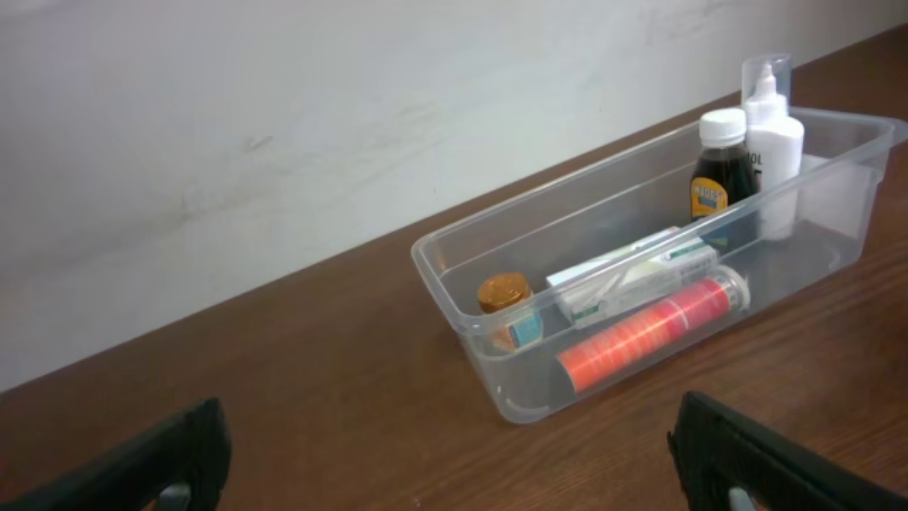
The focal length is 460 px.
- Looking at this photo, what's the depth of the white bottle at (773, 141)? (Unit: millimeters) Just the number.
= 342
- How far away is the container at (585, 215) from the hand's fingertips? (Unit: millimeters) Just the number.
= 322
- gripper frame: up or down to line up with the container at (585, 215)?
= down
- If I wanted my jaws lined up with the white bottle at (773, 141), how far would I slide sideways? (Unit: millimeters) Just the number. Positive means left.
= -240
